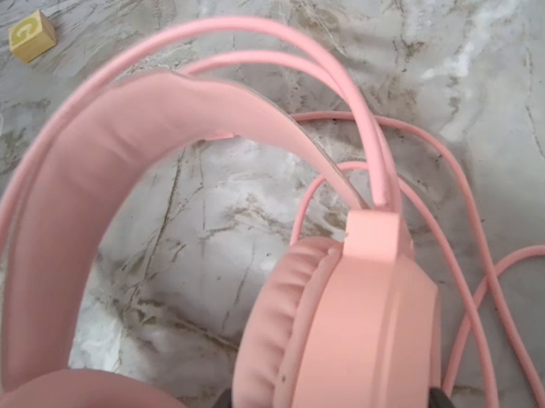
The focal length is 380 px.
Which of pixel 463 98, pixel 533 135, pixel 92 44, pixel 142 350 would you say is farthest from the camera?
pixel 92 44

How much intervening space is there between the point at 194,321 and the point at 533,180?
18.1 centimetres

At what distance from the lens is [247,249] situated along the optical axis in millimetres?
211

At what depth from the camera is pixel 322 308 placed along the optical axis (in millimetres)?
81

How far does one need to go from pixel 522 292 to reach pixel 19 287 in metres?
0.207

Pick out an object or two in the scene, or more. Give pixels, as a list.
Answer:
- loose cord (540, 251)

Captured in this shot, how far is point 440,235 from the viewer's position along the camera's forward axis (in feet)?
0.570

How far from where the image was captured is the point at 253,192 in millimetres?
223

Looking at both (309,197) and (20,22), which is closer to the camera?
(309,197)

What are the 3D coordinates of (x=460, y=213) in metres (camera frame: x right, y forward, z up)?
(0.091, 0.174, -0.004)

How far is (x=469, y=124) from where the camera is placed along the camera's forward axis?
7.36 inches

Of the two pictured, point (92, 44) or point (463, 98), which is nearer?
point (463, 98)

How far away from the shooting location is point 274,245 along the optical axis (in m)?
0.206

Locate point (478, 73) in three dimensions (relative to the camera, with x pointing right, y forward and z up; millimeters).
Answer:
(114, 195, 68)

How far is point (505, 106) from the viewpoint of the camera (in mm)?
183

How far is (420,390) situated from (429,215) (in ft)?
0.389

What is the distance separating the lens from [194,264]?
0.722 feet

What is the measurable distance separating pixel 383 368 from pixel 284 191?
14.7cm
